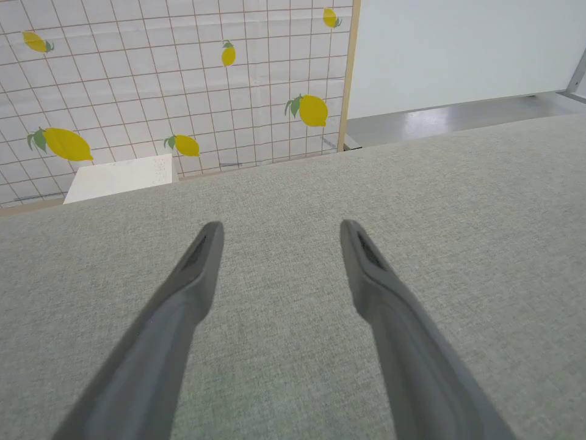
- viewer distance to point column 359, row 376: 13 centimetres
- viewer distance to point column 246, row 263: 18 centimetres
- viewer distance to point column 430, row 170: 27 centimetres
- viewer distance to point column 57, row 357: 13 centimetres
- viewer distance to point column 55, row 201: 68 centimetres
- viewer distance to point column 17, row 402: 11 centimetres
